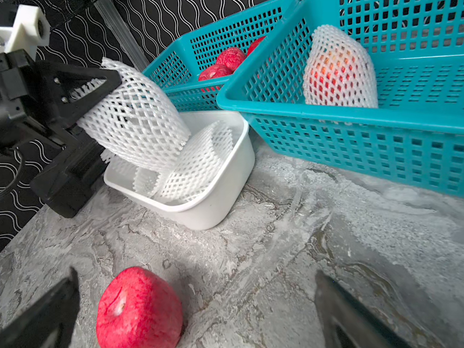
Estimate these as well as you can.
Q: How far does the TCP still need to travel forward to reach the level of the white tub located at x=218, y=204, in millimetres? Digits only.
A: 161
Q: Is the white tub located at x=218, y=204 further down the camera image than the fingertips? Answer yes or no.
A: no
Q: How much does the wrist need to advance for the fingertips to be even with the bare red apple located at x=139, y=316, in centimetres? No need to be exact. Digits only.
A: 6
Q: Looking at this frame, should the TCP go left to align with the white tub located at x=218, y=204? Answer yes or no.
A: no
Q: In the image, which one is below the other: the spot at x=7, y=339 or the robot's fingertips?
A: the spot at x=7, y=339
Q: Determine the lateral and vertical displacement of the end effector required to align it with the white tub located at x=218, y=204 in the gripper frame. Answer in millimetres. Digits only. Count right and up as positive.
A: (20, -83)
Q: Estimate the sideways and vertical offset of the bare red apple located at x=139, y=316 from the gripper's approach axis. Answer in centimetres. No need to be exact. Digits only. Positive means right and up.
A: (-5, -11)
